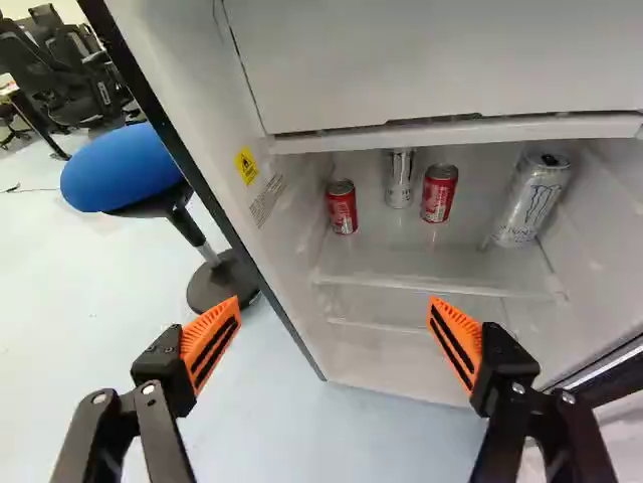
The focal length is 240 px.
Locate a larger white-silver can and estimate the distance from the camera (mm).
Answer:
(532, 199), 338 mm

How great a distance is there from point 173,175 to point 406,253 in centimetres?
53.5

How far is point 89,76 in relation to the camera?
1431mm

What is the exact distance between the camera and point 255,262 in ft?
0.960

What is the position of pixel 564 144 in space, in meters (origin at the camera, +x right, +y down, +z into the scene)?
(0.326, -0.149, 0.327)

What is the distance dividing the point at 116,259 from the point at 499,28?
162.5cm

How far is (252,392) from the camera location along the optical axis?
2.208 feet

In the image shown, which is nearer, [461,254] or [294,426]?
[461,254]

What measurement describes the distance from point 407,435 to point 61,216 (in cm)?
246.5

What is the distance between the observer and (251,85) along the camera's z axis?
0.222 meters

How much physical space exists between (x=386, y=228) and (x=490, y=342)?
1.495 ft

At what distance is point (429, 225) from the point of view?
1.701ft

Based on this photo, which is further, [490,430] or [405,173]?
[405,173]

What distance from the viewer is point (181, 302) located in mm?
942

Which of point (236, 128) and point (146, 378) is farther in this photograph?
point (236, 128)

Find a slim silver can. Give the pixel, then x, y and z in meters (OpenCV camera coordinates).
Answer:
[401, 180], at (0.139, -0.140, 0.477)

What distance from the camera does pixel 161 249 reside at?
120.9 centimetres

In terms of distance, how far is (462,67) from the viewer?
0.592 feet

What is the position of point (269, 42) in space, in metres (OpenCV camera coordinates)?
(-0.051, -0.171, 0.195)
